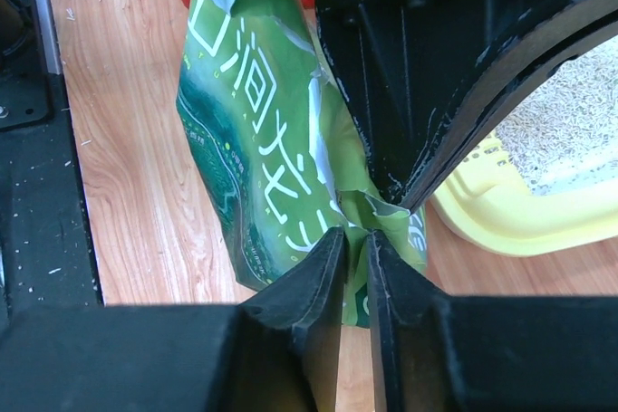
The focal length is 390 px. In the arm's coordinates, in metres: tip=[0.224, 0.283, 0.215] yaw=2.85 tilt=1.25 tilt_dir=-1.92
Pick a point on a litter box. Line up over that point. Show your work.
Litter box: at (613, 156)
Where the gripper would land: (341, 239)
Error right in the image ≈ 0.308 m
Error up in the image ≈ 0.148 m
Image right, in the arm's axes = (cos(yaw), sin(yaw)) = (cos(2.85), sin(2.85)) = (-0.958, 0.287)
Image up, in the arm's axes = (-sin(yaw), cos(yaw)) = (-0.287, -0.958)
Move = error right × image right + error up × image up = 0.308 × (-0.958, 0.287) + 0.148 × (-0.287, -0.958) = (-0.338, -0.053) m
Target = tip + move = (0.224, 0.283) + (-0.338, -0.053) = (-0.114, 0.230) m
Length of the move = √((-0.338)² + (-0.053)²) = 0.342 m
Lined up before the move (within 0.02 m)? 0.342 ≥ 0.02, so no
